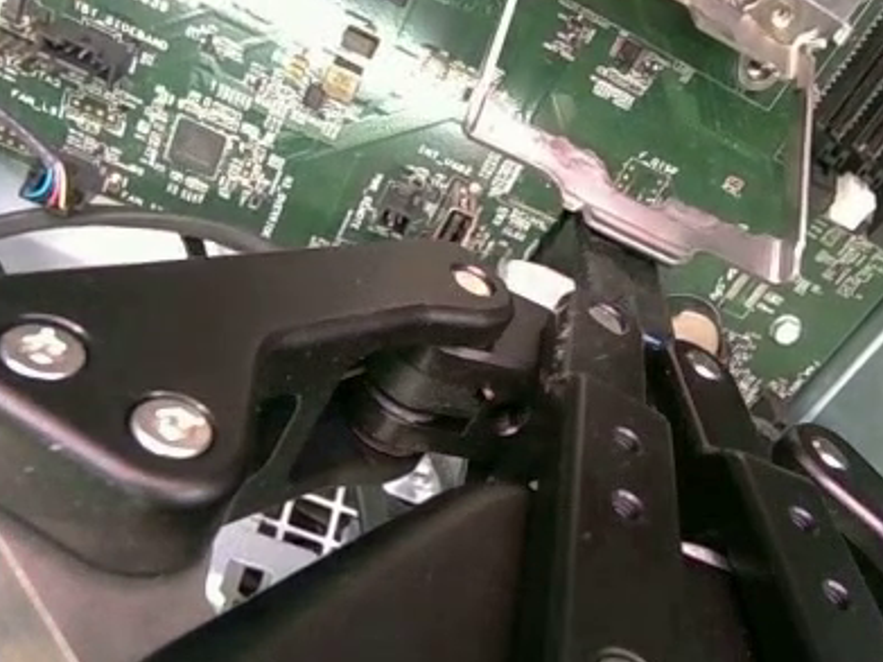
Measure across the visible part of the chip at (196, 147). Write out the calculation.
Actual span ≈ 1.2 cm
Endpoints: (172, 138), (222, 158)
Apparent span = √((222 - 172)² + (158 - 138)²) = 54 px
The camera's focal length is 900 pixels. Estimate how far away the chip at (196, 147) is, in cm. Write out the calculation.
Depth = focal length × actual span / apparent span = 900 × 1.2 / 54 = 20.0 cm
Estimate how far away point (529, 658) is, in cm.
6.5
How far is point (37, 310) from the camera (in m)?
0.073
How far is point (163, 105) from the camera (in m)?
0.194
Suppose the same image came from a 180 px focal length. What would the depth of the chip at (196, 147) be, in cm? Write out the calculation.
Depth = focal length × actual span / apparent span = 180 × 1.2 / 54 = 4.0 cm
